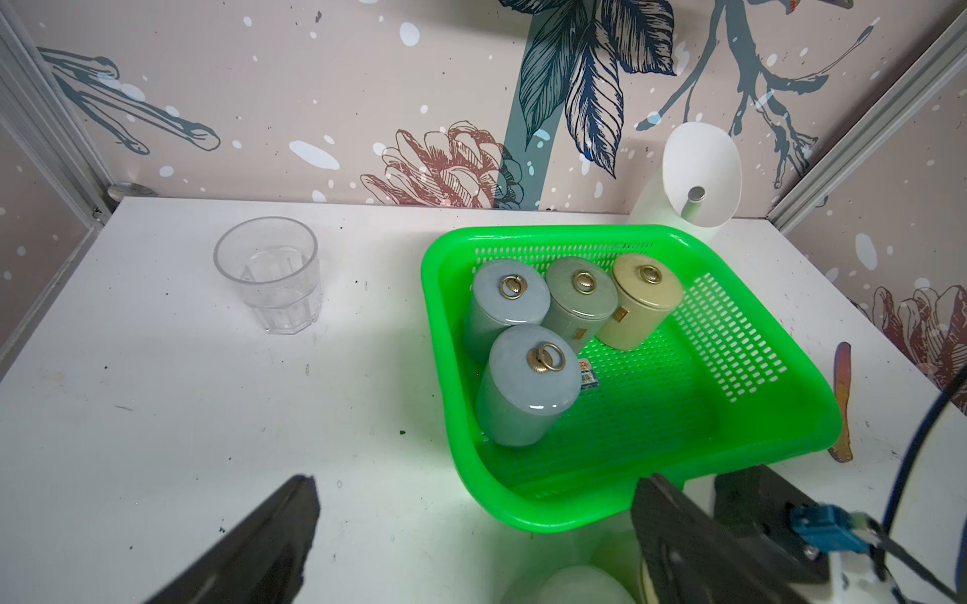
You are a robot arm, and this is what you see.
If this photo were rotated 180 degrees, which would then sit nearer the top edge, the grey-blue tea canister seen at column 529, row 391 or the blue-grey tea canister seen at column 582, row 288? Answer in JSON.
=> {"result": "the grey-blue tea canister"}
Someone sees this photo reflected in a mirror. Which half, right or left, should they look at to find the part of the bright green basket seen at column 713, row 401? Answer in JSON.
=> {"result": "left"}
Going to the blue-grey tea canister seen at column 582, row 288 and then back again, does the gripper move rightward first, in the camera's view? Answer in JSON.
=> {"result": "yes"}
